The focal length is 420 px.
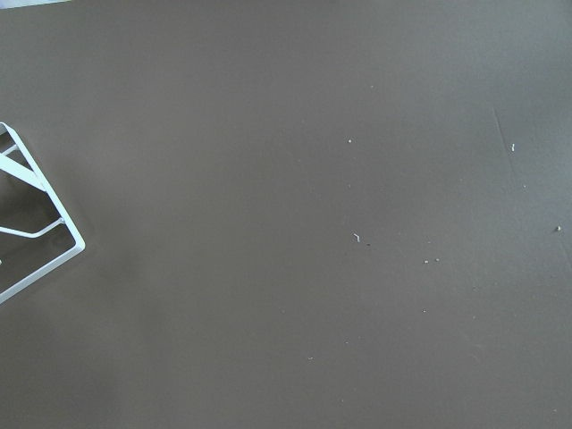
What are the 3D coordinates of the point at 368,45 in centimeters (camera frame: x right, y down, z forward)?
(7.6, -16.0, 38.7)

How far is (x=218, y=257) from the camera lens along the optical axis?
0.341m

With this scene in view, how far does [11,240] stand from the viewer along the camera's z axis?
33.6 centimetres

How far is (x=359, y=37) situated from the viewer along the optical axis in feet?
1.273

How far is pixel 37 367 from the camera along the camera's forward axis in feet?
1.046

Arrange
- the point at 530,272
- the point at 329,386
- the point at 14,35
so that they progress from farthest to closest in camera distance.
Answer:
the point at 14,35 → the point at 530,272 → the point at 329,386

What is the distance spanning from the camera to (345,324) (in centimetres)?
33.4

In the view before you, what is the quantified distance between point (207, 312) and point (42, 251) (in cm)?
14.2

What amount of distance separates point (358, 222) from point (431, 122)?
0.375ft

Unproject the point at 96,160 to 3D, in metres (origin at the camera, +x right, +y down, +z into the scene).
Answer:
(-0.162, -0.048, 0.354)

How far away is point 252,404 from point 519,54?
0.392m

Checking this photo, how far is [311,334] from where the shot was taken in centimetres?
33.1

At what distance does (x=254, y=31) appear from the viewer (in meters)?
0.385

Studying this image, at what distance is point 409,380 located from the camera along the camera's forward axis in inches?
12.85

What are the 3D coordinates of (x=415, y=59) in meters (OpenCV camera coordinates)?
(0.119, -0.146, 0.386)

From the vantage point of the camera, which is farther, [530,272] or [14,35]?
[14,35]

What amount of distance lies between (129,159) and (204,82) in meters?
0.095

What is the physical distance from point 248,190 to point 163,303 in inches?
4.53

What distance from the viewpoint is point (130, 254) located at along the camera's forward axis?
0.339 m

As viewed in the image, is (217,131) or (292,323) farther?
(217,131)

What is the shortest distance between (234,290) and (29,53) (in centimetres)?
28.3

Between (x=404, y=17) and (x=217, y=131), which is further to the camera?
(x=404, y=17)

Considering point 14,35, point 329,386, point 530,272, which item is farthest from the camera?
point 14,35
